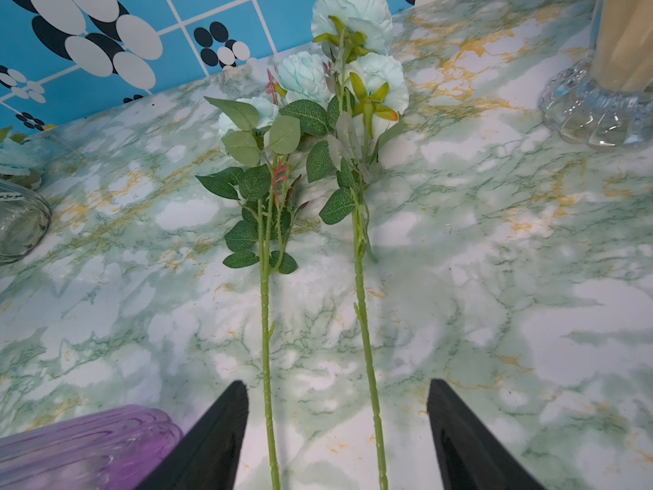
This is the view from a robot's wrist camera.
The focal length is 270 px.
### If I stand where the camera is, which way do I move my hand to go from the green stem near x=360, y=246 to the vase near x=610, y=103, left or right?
right

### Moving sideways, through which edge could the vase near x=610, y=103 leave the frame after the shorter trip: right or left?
right

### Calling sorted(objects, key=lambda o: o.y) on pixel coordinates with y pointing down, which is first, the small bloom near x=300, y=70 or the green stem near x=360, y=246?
the small bloom

